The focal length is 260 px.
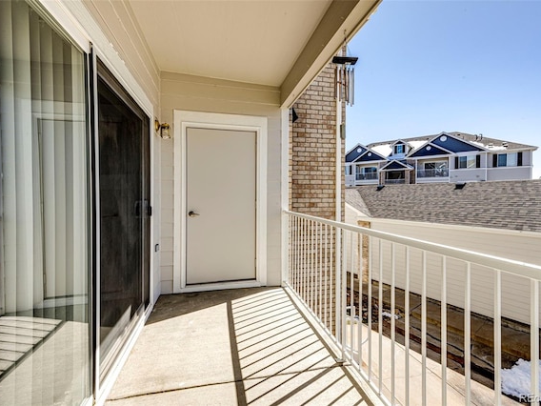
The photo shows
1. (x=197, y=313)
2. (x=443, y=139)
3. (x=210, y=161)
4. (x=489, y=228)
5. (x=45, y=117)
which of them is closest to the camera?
(x=45, y=117)

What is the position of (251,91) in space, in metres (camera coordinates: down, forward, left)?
(-1.41, 3.35, 0.23)

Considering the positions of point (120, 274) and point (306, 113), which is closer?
point (120, 274)

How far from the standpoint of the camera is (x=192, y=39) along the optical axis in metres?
2.45

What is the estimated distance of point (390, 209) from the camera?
9.23 m

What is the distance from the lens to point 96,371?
1445 millimetres

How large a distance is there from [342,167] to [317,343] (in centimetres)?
277

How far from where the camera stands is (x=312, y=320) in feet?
8.16

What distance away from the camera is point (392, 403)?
1.44m

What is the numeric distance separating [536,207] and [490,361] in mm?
3549

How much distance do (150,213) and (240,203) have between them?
106cm

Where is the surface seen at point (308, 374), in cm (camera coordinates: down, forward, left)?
(115, 176, -26)

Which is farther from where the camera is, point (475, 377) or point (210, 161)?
point (475, 377)

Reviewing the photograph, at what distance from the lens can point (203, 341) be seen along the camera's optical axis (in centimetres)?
214

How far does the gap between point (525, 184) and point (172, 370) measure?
869cm

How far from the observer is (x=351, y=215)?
9473 mm

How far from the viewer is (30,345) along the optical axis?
92 centimetres

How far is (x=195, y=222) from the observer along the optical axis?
3.20 m

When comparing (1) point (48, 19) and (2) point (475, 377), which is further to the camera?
(2) point (475, 377)

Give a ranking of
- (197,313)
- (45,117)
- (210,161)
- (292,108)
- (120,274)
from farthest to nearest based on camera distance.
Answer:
(292,108), (210,161), (197,313), (120,274), (45,117)

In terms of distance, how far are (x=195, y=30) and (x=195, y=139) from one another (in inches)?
46.3

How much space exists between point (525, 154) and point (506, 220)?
9.45 m

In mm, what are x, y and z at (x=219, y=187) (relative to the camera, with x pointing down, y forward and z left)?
(-193, 3246, 621)
